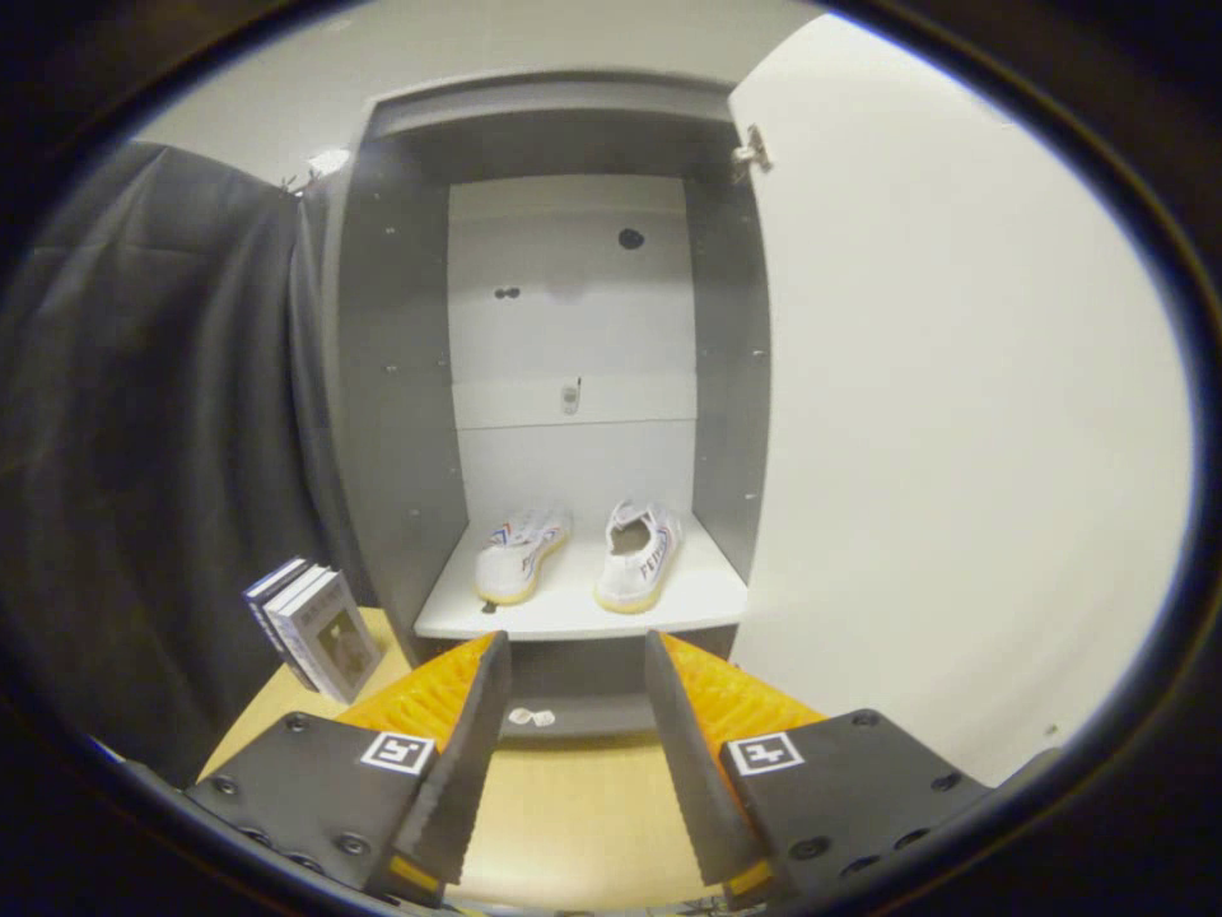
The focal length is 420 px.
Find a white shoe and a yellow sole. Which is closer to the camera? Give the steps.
White shoe: pixel (643, 526), depth ≈ 47.3 cm
Yellow sole: pixel (502, 600), depth ≈ 38.4 cm
Compare the depths: 38.4 < 47.3
Closer to the camera: yellow sole
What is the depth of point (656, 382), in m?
0.582
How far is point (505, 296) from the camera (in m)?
0.530
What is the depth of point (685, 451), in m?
0.615
